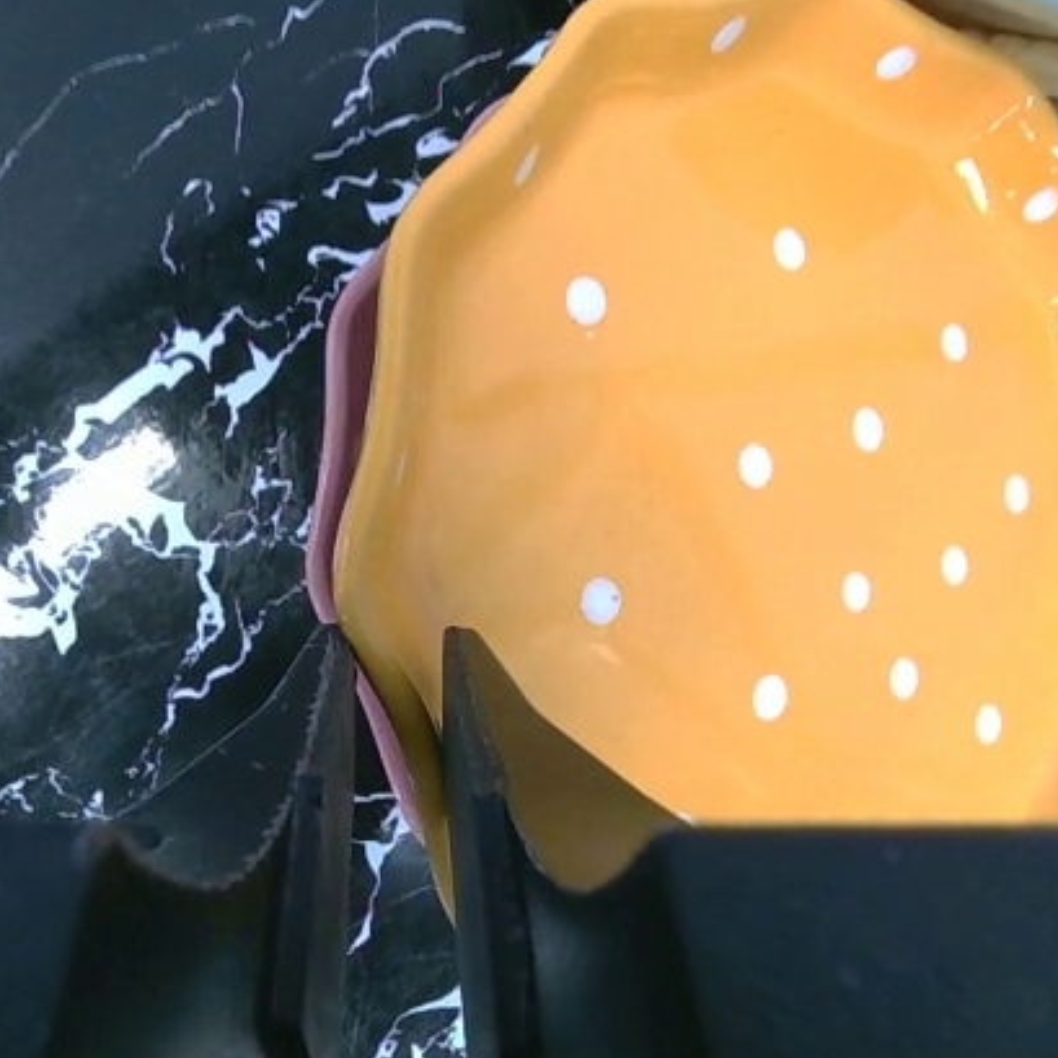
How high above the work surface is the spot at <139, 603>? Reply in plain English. The spot at <139, 603> is 0 mm above the work surface.
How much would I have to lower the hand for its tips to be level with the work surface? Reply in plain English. The tool tip's height over the work surface is 87 mm.
